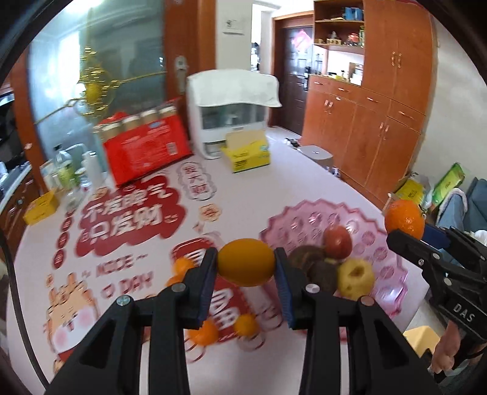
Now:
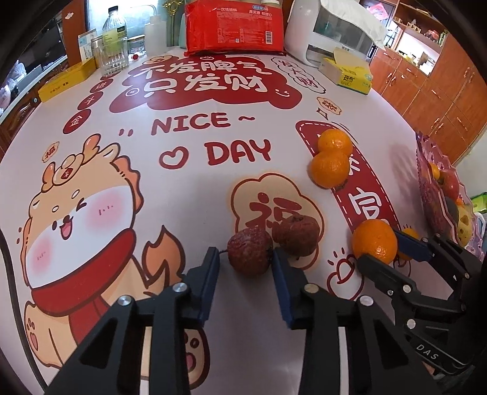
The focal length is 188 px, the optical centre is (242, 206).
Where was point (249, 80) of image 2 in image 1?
[150, 212]
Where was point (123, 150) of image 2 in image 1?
[88, 285]
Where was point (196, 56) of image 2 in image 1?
[122, 187]
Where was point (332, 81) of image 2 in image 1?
[229, 170]
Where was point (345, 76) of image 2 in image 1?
[237, 163]
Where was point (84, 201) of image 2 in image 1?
[76, 313]
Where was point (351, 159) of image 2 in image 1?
hidden
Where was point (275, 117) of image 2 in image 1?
[159, 249]
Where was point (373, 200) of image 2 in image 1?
[223, 295]
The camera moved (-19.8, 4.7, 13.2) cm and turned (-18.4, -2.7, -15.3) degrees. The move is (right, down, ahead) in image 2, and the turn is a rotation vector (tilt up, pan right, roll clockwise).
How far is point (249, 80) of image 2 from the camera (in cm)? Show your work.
Match in image 1: (150, 212)
Lens distortion: too large to triangulate
Depth by eye ≈ 27.7 cm
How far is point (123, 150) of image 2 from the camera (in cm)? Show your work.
Match in image 1: (88, 285)
Lens distortion: too large to triangulate
Depth by eye ≈ 16.5 cm
